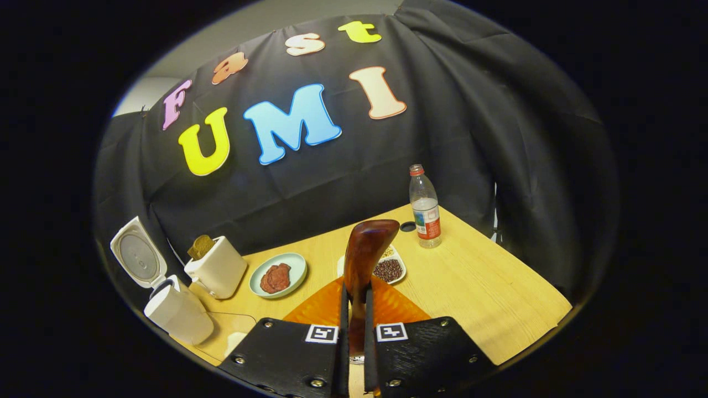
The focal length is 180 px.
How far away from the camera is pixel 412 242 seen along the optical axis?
0.454 m

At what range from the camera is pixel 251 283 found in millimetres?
429

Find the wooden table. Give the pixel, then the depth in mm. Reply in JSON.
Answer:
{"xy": [487, 287], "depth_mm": 227}

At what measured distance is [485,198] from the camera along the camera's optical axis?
1.956 feet

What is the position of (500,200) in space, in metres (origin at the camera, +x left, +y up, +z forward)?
(-0.572, 0.006, 0.527)

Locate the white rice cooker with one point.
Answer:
[177,315]

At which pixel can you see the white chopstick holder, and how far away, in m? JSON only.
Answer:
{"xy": [218, 269], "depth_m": 0.399}

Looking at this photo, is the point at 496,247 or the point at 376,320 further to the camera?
the point at 496,247

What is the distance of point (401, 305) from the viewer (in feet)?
0.287

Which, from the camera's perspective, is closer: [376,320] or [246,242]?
[376,320]

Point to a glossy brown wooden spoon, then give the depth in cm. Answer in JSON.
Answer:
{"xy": [365, 251], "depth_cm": 9.3}

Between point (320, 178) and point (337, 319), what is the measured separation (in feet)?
2.094

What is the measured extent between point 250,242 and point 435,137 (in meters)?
0.987

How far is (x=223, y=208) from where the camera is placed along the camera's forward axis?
658 millimetres

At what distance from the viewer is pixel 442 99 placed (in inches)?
21.63

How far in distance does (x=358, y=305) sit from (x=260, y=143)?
722 millimetres

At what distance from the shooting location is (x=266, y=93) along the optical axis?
54.2 centimetres

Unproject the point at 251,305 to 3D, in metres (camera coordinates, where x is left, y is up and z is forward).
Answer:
(0.299, -0.338, 0.361)

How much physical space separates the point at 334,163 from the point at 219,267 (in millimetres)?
598

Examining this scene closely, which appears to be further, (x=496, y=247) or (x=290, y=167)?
(x=290, y=167)

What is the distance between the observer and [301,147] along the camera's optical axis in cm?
63.2

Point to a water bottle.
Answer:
[425, 207]
